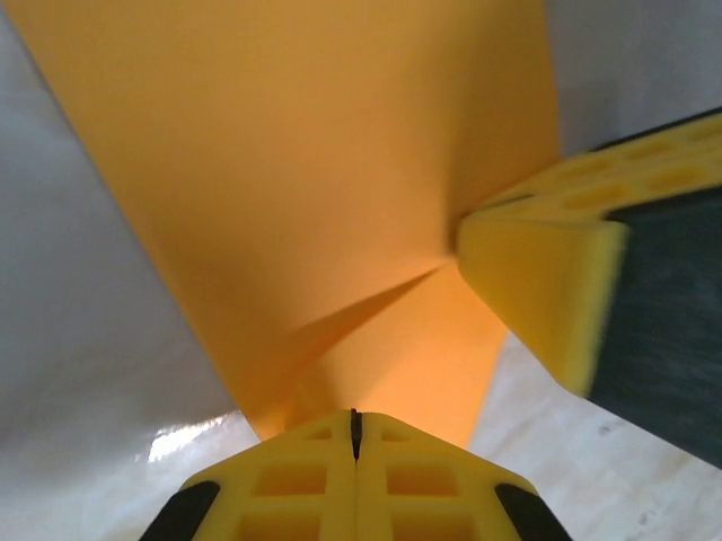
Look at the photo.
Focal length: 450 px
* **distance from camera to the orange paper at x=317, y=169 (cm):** 9.0
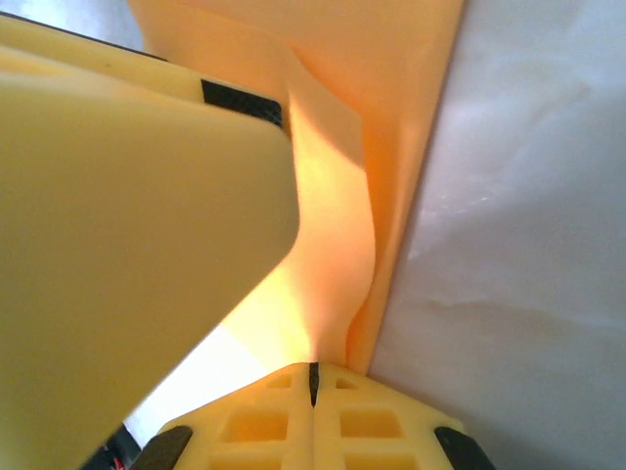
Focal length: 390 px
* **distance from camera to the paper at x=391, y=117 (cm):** 6.2
